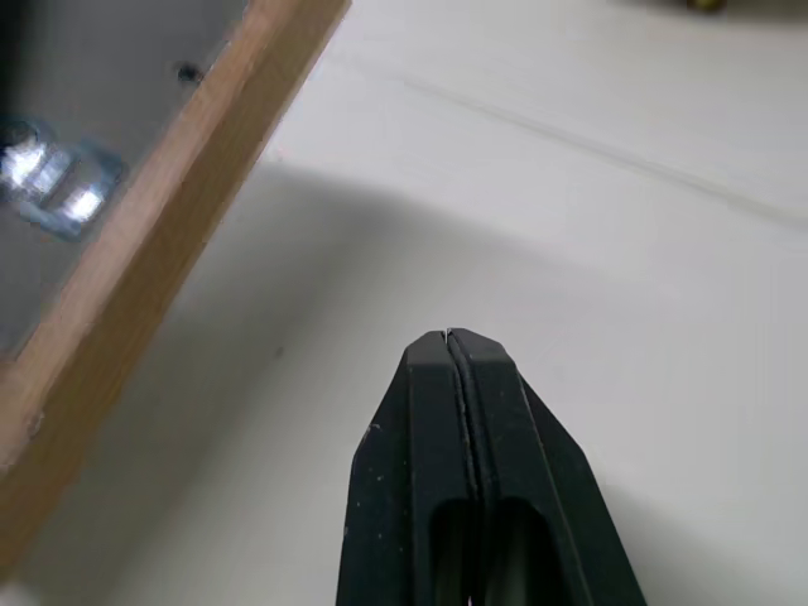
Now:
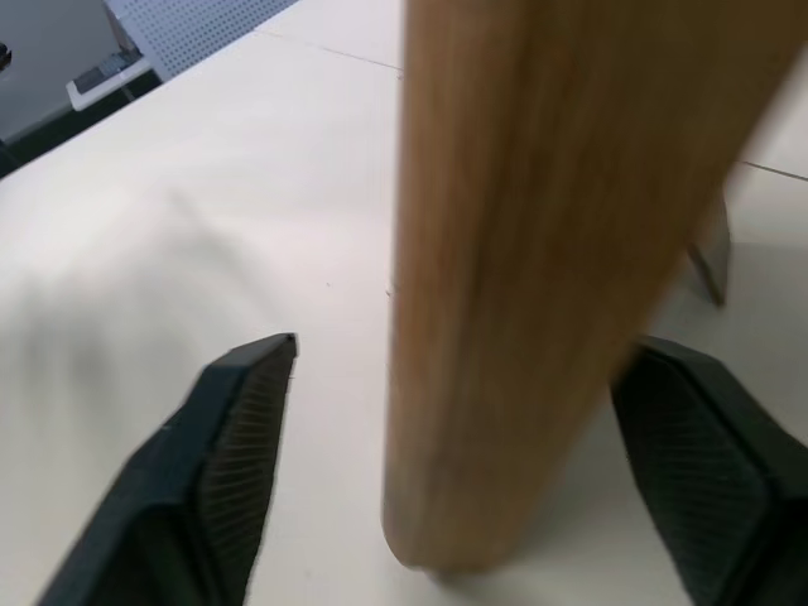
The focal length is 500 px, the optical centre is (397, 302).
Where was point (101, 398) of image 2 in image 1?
out of view
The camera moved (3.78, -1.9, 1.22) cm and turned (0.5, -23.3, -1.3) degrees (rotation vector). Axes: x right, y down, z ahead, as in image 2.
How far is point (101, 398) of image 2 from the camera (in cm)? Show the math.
In image 1: out of view, so can't triangulate
Depth by eye: about 22.8 cm
